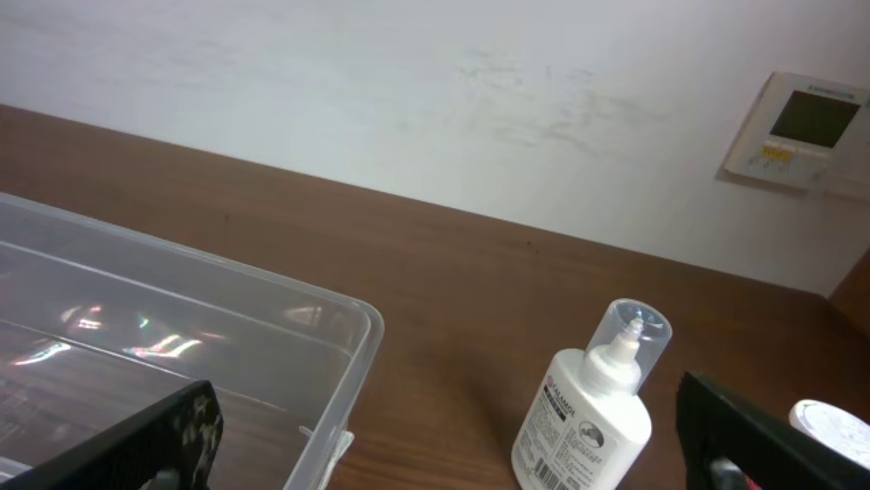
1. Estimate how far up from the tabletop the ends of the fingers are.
17.7cm.
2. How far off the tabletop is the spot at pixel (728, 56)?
26.7cm.
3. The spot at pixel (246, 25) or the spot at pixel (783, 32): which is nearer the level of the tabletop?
The spot at pixel (246, 25).
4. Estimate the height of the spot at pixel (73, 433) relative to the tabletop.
0.0cm.
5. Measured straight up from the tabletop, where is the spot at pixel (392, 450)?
0.0cm.
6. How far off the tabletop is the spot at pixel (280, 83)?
11.7cm.
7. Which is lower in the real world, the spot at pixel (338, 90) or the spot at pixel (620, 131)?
The spot at pixel (338, 90).
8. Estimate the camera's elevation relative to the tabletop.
25.2cm.
